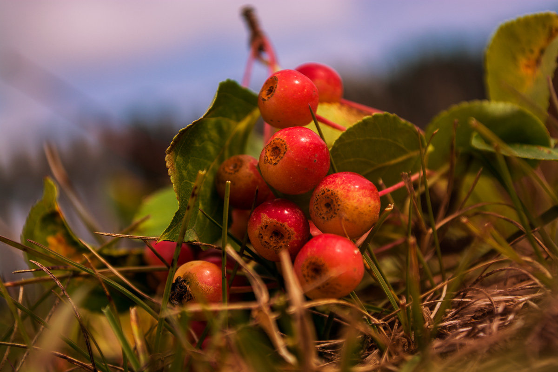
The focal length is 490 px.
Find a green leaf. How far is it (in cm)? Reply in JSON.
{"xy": [209, 157], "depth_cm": 11.8}
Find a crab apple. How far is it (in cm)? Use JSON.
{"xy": [345, 204], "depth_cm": 9.3}
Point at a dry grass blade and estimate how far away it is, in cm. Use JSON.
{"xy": [263, 309], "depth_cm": 8.0}
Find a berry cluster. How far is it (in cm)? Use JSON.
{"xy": [284, 217], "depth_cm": 9.6}
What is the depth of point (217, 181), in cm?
11.6
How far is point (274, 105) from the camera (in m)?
0.109
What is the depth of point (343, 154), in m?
0.112
